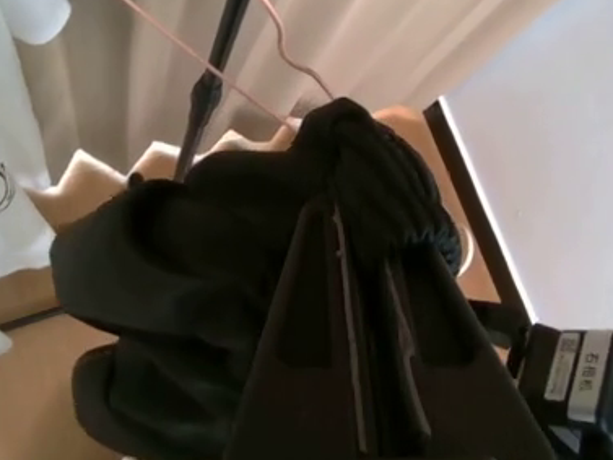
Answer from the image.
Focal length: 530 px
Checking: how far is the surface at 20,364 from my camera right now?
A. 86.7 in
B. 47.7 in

B

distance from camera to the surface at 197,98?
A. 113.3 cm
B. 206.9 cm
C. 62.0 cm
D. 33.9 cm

C

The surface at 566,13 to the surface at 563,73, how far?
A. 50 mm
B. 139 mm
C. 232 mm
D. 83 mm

B

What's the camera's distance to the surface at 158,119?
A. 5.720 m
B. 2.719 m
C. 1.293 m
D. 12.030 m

C

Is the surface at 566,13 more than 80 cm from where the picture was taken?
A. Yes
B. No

A

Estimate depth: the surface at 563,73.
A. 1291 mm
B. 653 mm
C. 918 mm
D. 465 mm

A

